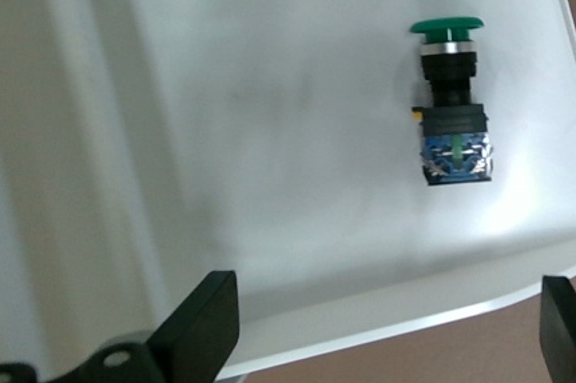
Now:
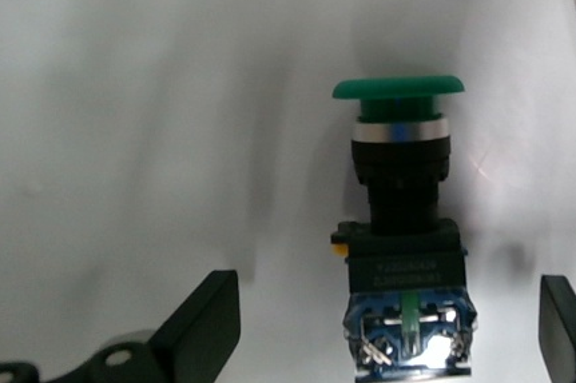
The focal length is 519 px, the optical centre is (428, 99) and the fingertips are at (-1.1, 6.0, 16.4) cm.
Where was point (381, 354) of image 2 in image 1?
[442, 170]
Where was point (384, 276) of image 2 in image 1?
[442, 127]
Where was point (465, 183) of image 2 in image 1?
[487, 83]
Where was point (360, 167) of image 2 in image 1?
[425, 70]
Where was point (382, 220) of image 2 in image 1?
[439, 99]
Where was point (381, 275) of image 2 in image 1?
[440, 126]
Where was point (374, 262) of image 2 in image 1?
[436, 120]
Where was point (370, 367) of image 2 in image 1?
[436, 177]
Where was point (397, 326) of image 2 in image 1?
[450, 155]
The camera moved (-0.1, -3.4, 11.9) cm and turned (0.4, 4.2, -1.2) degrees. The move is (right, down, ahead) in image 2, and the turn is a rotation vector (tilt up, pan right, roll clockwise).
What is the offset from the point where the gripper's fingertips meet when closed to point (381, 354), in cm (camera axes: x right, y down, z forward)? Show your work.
Match in image 1: (442, 170)
Lens distortion: small
With the camera's turn undone = (442, 170) rotated by (-0.4, -4.2, 1.2) degrees = (402, 174)
Parallax in y = 174 − 354 = -180 px
Pixels from centre = 174 − 99 = 75 px
Depth = (focal length × move down − pixels from centre × move ahead) / parallax = (519 × (-3.4) − 75 × 11.9) / (-180) = (-1764.6 − 892.5) / (-180) = -2657.1 / (-180) = 14.8 cm
Right of the camera = (x − centre x) × depth / focal length = (381 − 428) × 14.8 / 519 = -1.3 cm
Down from the camera = (y − centre y) × depth / focal length = (354 − 99) × 14.8 / 519 = 7.3 cm
Offset = (right, down, depth) − fingertips = (-1.3, 7.3, 14.8) − (-1.1, 6.0, 16.4) = (-0.2, 1.3, -1.6) cm
Between the fingers? maybe
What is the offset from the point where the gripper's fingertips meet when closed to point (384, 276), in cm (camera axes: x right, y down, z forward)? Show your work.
Match in image 1: (442, 127)
Lens distortion: small
With the camera's turn undone = (442, 127) rotated by (-0.4, -4.2, 1.2) degrees = (403, 131)
Parallax in y = 131 − 276 = -145 px
Pixels from centre = 131 − 99 = 32 px
Depth = (focal length × move down − pixels from centre × move ahead) / parallax = (519 × (-3.4) − 32 × 11.9) / (-145) = (-1764.6 − 380.8) / (-145) = -2145.4 / (-145) = 14.8 cm
Right of the camera = (x − centre x) × depth / focal length = (384 − 428) × 14.8 / 519 = -1.3 cm
Down from the camera = (y − centre y) × depth / focal length = (276 − 99) × 14.8 / 519 = 5.0 cm
Offset = (right, down, depth) − fingertips = (-1.3, 5.0, 14.8) − (-1.1, 6.0, 16.4) = (-0.2, -1.0, -1.6) cm
Between the fingers? maybe
